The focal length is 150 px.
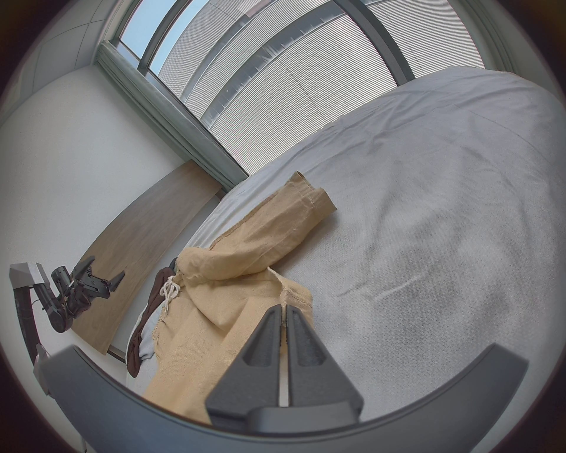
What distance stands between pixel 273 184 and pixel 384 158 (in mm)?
344

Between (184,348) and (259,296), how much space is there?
0.389 ft

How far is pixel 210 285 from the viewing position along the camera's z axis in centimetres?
22.2

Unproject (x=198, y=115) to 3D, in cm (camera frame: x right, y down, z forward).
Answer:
(-71.0, -94.2, 101.4)

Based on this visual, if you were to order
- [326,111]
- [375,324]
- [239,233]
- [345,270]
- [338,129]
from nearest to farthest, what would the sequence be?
[375,324] < [345,270] < [239,233] < [338,129] < [326,111]

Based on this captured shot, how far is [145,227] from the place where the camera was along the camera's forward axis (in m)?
0.771

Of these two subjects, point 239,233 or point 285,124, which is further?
point 285,124

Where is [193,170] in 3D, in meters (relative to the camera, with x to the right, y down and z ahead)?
(-0.776, -0.490, 1.169)

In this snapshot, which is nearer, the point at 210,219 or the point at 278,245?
the point at 278,245

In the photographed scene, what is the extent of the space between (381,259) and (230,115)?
4.328 feet

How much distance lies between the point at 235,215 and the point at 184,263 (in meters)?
0.293

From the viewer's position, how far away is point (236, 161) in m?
1.238

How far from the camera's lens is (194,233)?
3.371 ft

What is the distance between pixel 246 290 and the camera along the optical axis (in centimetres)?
17.0

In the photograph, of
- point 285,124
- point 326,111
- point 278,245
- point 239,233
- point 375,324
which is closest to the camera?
point 375,324

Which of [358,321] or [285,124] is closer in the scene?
[358,321]

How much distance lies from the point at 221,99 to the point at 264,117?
1.254ft

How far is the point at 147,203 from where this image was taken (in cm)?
82.1

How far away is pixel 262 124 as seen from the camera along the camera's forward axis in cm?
98.2

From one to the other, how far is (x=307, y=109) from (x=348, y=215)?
40.30 inches

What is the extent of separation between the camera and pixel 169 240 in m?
0.871

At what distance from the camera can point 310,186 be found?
29.3 cm

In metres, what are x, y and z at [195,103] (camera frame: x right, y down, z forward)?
(-0.722, -1.018, 0.948)
